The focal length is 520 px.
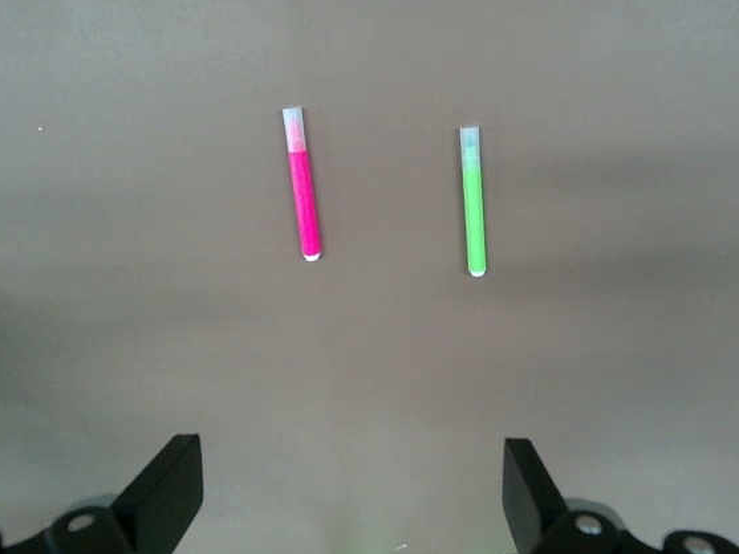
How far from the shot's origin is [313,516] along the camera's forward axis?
591 millimetres

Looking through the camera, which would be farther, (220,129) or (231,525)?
(231,525)

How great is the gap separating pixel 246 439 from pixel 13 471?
0.869 ft

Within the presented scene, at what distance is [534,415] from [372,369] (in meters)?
0.176

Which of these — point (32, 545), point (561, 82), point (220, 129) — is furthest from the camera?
point (220, 129)

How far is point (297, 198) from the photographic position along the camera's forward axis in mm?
451

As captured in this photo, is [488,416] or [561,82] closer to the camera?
[561,82]

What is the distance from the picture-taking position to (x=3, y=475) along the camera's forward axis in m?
0.587

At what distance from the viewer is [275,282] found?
0.487 meters

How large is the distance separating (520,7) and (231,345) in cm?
39.7

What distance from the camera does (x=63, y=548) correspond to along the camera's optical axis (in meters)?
0.103

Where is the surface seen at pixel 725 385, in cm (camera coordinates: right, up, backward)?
(36.1, -11.0, -50.4)

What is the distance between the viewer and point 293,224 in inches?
18.32

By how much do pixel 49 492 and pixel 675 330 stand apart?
692mm

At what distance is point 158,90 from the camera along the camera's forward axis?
1.404 ft

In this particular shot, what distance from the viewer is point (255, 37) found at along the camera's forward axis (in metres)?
0.409

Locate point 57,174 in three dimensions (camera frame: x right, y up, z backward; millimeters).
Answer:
(-274, 91, -458)

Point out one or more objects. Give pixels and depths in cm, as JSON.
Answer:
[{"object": "magenta pen", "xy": [305, 186], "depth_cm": 44.7}]
